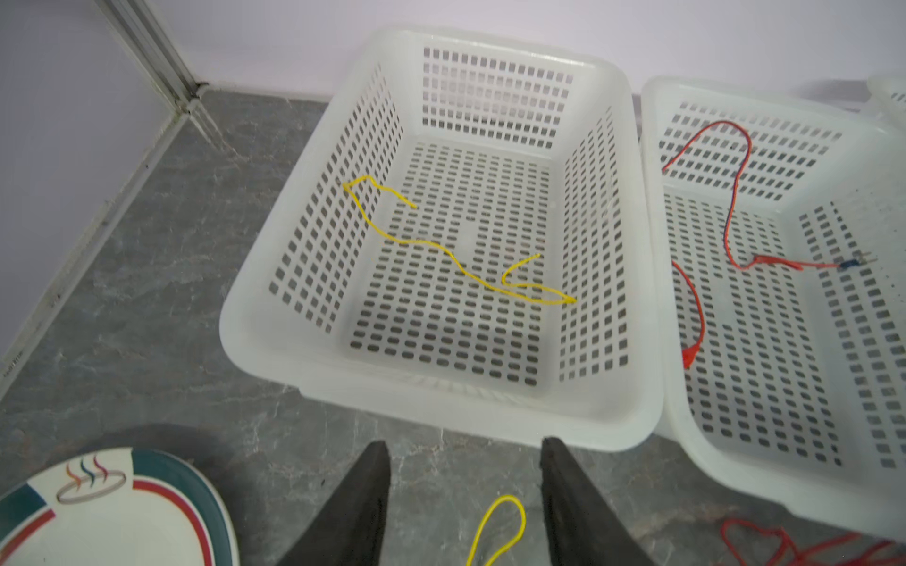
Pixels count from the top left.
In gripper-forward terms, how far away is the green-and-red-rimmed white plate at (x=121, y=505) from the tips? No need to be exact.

Approximately 3 inches.

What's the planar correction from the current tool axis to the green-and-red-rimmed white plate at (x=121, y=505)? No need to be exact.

Left by 9 inches, down by 6 inches.

